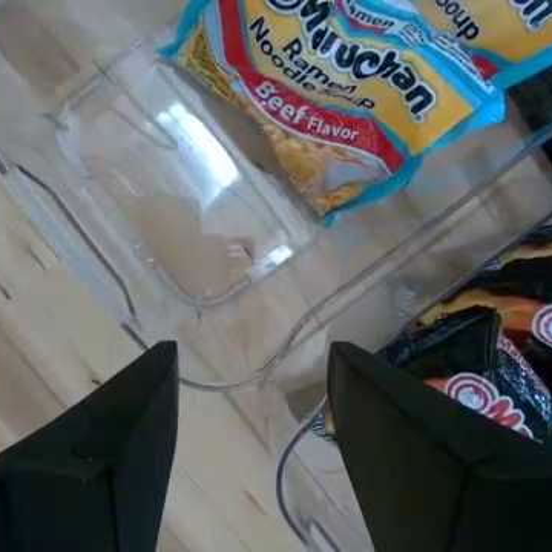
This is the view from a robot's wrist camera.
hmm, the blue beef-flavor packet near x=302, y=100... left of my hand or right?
Right.
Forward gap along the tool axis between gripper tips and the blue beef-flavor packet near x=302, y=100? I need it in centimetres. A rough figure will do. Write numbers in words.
Fourteen centimetres.
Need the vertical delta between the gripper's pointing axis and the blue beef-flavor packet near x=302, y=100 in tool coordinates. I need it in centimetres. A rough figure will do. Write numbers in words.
Up by five centimetres.
